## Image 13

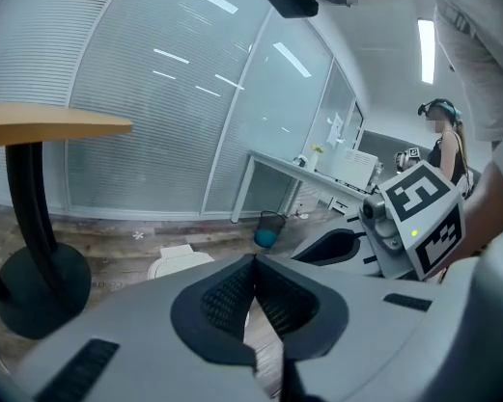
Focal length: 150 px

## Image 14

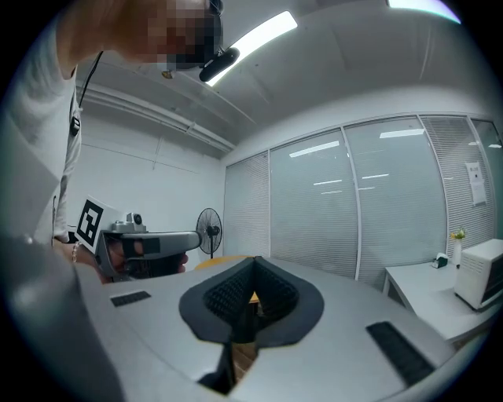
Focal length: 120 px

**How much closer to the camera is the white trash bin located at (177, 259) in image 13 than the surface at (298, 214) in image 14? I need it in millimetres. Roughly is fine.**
977

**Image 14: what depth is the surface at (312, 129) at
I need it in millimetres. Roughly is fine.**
1375

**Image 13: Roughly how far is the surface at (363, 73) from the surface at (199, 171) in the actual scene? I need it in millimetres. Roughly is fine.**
3441

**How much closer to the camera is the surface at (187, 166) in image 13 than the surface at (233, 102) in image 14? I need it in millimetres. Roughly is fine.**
914

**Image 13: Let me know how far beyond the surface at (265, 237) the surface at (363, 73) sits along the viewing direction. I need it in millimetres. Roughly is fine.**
503

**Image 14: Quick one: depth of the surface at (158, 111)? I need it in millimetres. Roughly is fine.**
1185

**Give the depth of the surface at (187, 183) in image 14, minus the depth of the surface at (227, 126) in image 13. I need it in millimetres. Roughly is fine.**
893

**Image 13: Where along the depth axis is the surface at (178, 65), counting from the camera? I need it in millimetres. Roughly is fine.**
647

